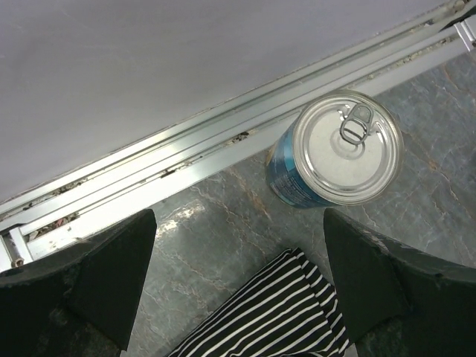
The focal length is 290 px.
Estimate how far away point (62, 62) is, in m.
0.171
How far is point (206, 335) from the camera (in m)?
0.258
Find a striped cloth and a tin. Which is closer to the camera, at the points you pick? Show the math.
Striped cloth: pixel (283, 314), depth ≈ 26.1 cm
Tin: pixel (338, 156), depth ≈ 21.0 cm
Comparison: 21.0 < 26.1
Answer: tin
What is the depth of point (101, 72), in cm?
19.7
